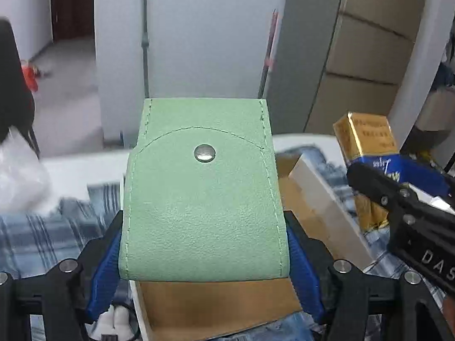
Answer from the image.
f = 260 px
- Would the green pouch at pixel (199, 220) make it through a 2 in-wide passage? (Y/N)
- N.
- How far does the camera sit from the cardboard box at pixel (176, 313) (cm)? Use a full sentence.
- The cardboard box at pixel (176, 313) sits 19.2 cm from the camera.
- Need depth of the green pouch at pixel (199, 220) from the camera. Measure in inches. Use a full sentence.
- From the viewpoint of this photo, the green pouch at pixel (199, 220) is 4.0 in away.
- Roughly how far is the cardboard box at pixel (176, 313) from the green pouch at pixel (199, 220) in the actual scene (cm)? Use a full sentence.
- Measured point to point, the cardboard box at pixel (176, 313) and the green pouch at pixel (199, 220) are 15.0 cm apart.
